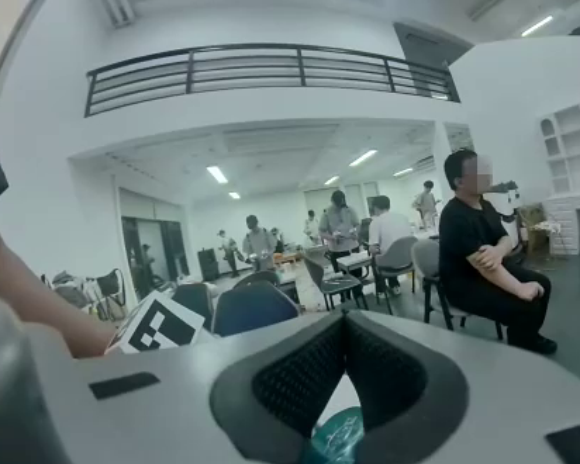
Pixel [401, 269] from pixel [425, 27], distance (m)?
About 5.814 m
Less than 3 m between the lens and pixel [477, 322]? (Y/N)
Y
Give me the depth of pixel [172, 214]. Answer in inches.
About 248.2 in
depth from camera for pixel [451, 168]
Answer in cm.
About 89.0 cm
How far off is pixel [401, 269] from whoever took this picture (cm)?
About 209.7 cm
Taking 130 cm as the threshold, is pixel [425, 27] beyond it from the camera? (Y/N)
Y
